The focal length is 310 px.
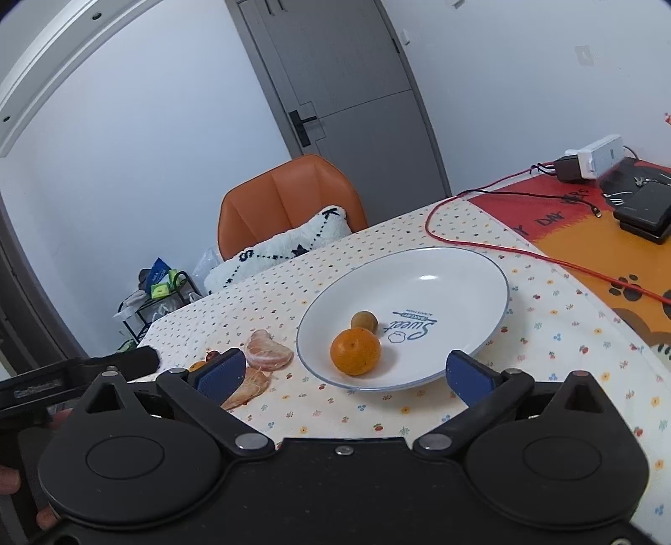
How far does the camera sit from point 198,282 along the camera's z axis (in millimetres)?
2084

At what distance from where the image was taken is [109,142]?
1574mm

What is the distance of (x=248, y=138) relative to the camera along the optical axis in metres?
1.737

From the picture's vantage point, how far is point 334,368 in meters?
0.277

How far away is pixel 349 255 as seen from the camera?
537mm

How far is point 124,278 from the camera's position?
201.1cm

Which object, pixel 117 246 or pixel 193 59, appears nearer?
pixel 193 59

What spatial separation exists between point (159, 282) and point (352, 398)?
2125mm

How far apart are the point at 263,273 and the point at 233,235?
0.416m

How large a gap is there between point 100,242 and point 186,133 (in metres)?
1.108

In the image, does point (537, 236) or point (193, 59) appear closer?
point (537, 236)

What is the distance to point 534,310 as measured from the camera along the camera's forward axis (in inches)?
10.17

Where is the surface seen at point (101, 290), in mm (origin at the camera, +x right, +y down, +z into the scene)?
(-2027, 111, 2021)

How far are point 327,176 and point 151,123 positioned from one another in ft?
5.013

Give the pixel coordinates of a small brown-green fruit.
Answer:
(364, 321)

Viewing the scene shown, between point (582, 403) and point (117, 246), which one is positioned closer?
point (582, 403)

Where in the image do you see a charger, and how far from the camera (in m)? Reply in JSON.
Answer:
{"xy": [596, 159], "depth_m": 0.380}

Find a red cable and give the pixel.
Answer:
(518, 251)

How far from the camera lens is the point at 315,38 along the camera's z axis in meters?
1.490

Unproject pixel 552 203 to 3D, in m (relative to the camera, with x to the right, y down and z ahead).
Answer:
(0.343, -0.122, 0.425)
